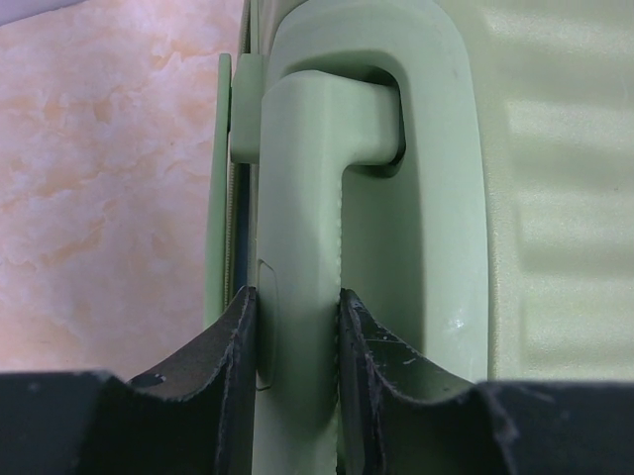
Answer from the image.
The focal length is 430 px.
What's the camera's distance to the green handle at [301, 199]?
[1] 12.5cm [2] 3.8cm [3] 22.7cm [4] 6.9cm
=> [1] 12.5cm
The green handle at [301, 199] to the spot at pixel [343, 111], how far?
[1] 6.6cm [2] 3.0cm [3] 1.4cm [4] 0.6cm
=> [2] 3.0cm
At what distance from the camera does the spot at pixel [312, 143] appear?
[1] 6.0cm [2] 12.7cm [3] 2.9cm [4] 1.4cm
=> [2] 12.7cm
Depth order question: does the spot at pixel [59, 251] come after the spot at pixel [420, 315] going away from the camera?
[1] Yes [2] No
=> [1] Yes
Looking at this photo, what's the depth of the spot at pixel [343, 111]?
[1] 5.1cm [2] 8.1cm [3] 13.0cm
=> [3] 13.0cm
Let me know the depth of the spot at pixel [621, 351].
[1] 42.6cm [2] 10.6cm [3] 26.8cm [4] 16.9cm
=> [4] 16.9cm
